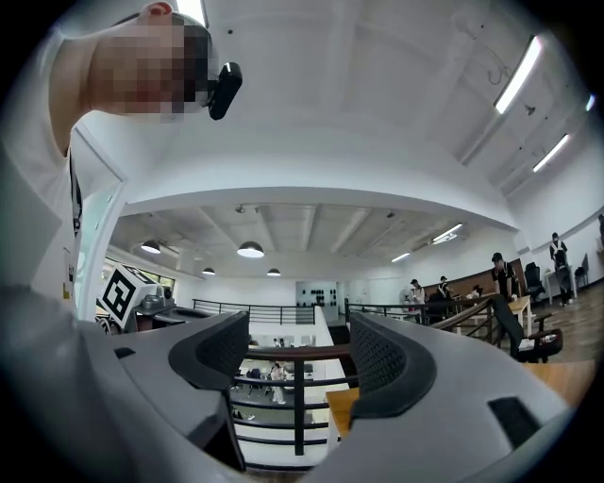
nearest pick (point 177,288, point 203,293): Point 177,288.
deeper object, point 204,293 vs point 345,162: Point 204,293.
point 260,328 z distance from camera: 5.7 meters.
point 417,189 depth from viewpoint: 1.3 meters.
distance camera to point 261,290: 6.7 meters.
point 177,288 to point 417,189 straight line: 8.7 meters.
point 345,162–point 204,293 distance: 8.1 meters.
